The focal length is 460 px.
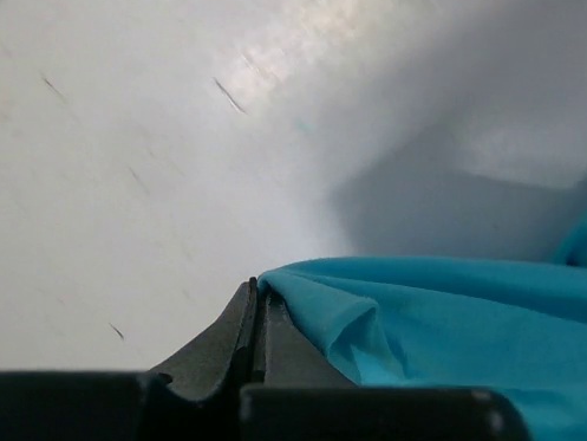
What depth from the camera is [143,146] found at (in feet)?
0.702

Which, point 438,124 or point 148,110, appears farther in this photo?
point 148,110

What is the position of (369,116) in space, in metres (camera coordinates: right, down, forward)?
(0.029, -0.040, 0.183)

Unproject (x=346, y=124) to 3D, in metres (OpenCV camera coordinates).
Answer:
(0.021, -0.038, 0.186)

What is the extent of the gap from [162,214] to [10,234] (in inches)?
4.21

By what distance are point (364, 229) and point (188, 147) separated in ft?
0.285

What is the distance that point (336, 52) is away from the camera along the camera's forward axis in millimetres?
176

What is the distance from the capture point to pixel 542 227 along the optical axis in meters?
0.184

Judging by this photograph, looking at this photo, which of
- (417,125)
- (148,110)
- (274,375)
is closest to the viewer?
(274,375)

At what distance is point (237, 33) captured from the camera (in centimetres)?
18.2

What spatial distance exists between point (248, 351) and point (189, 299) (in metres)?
0.166

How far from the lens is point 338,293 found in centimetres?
13.4

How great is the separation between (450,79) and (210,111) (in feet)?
0.316

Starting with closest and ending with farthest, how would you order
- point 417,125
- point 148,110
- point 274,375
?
1. point 274,375
2. point 417,125
3. point 148,110

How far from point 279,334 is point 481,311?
0.308 feet

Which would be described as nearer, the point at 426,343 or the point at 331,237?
the point at 426,343

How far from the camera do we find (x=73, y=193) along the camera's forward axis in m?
0.237

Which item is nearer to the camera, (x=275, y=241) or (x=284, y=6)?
(x=284, y=6)

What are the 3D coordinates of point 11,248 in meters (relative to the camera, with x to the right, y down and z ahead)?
(-0.168, 0.017, 0.268)

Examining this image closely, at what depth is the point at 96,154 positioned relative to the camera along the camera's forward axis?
8.77 inches

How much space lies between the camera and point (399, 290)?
15.7 cm

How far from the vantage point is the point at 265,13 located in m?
0.176

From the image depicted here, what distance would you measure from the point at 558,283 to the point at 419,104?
0.261 feet
